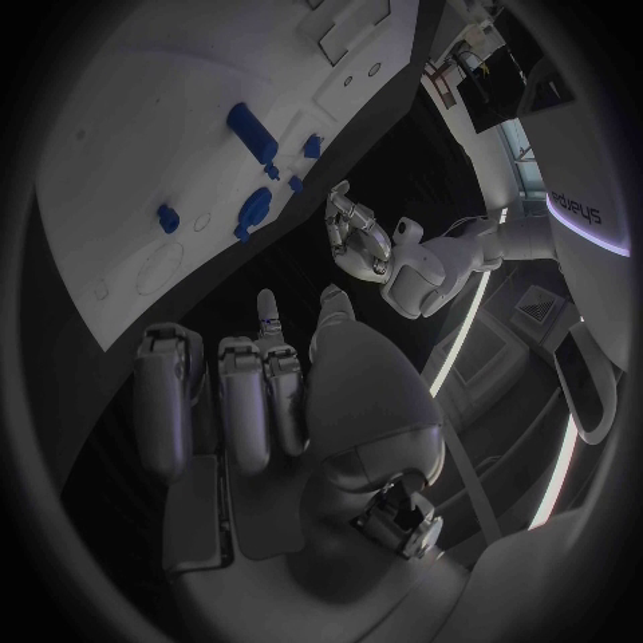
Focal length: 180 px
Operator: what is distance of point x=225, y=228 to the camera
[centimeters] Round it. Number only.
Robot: 23
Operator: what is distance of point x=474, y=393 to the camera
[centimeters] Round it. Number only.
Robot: 172
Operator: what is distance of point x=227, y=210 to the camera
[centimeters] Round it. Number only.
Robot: 20
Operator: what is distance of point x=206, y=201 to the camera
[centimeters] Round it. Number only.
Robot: 13
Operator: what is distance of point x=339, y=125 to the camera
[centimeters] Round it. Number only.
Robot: 23
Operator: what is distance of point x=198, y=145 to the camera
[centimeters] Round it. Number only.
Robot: 8
